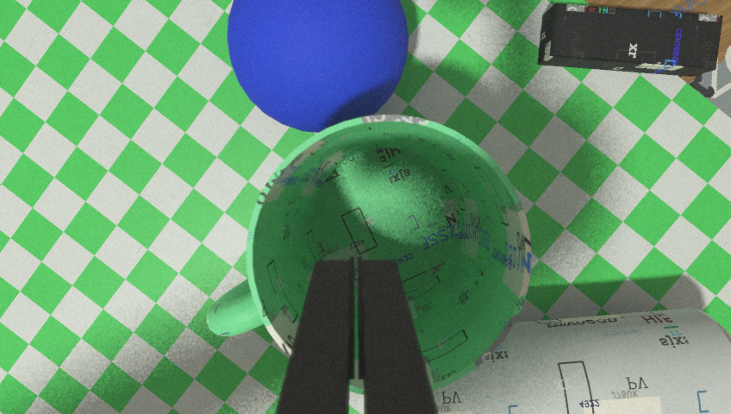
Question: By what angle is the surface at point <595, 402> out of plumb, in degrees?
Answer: 77°.

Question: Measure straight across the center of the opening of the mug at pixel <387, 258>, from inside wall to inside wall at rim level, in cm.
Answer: 7.0 cm.

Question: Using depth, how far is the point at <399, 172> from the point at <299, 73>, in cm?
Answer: 7.3 cm.

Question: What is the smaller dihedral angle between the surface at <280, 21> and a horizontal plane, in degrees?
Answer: 11°.

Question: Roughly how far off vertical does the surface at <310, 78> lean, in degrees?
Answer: 54°.

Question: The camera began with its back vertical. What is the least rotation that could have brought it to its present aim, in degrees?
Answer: 85°.

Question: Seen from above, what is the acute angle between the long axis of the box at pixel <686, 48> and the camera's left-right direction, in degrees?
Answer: 5°.

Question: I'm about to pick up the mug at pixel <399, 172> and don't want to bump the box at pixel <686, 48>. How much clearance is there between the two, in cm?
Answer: 5.7 cm.

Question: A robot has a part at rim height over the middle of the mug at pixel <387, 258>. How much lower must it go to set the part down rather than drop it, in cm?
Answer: 9.1 cm.

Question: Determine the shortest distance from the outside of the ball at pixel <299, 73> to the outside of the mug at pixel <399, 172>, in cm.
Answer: 0.5 cm.

